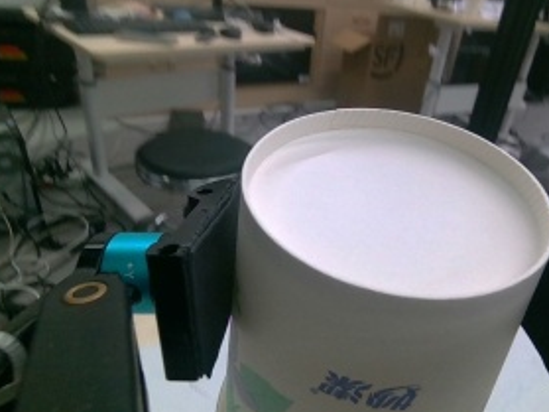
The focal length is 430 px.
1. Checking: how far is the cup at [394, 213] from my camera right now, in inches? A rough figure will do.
3 inches.
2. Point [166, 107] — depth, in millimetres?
1836 millimetres.
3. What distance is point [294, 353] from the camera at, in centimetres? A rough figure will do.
7 centimetres.
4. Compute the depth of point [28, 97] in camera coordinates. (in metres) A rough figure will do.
2.40 metres.
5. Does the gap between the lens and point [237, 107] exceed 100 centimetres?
Yes.
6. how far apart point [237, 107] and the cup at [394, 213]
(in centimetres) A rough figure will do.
273 centimetres.
